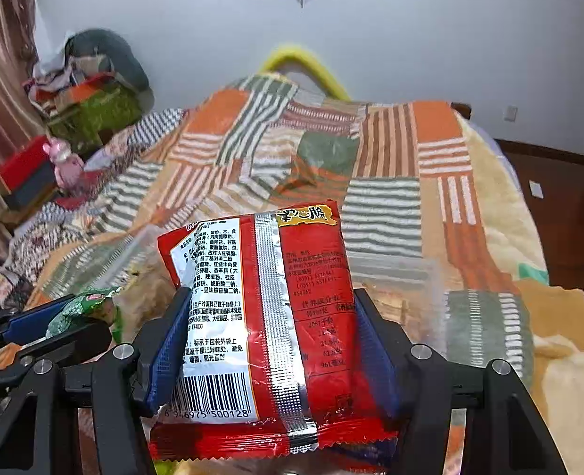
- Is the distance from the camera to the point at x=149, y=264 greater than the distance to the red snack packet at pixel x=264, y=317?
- yes
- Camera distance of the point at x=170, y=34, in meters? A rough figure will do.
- Close to 1.20 meters.
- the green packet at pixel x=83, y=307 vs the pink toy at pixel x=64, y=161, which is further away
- The pink toy, by depth.
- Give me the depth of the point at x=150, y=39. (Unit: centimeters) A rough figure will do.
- I'd say 122 centimeters.
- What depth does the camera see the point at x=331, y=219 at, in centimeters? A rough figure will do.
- Around 13 centimeters.
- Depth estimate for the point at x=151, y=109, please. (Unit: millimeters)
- About 1560 millimeters.
